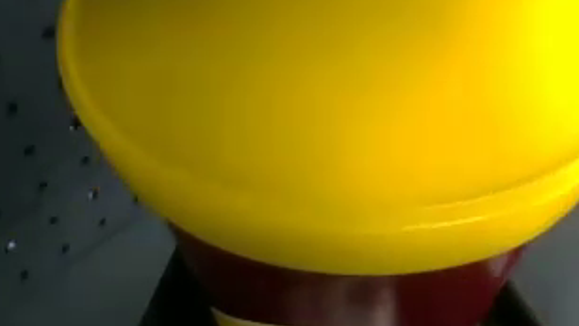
Question: Say which is nearer to the lens: pixel column 42, row 164 or pixel column 576, row 223. Answer in a sentence.
Answer: Looking at pixel column 42, row 164 and pixel column 576, row 223, the camera sits closer to pixel column 42, row 164.

Question: Checking: how far is pixel column 17, row 204 from my camera right now, in mm? Answer in a sentence.
Answer: Measured from the camera, pixel column 17, row 204 is 298 millimetres away.

Question: What is the distance between the camera and pixel column 549, row 279, in mm? Answer in a sentence.
Answer: The estimated depth of pixel column 549, row 279 from the camera is 329 millimetres.

Question: What's the distance from my viewpoint to pixel column 38, row 38, in mm? Tell me briefly.
Answer: Pixel column 38, row 38 sits 274 millimetres from the camera.

Question: What's the range from the camera to pixel column 0, row 285, in mm? Answer in a sentence.
Answer: Seen from the camera, pixel column 0, row 285 lies at a depth of 306 millimetres.

Question: Depth to pixel column 57, row 153, please. Answer in mm. Answer in a sentence.
Answer: In camera coordinates, pixel column 57, row 153 has a depth of 305 millimetres.

Question: What is the distance between pixel column 57, row 153 and pixel column 549, row 279, measured point to point, in mm? Answer in a sentence.
Answer: A string stretched from pixel column 57, row 153 to pixel column 549, row 279 would measure 268 millimetres.

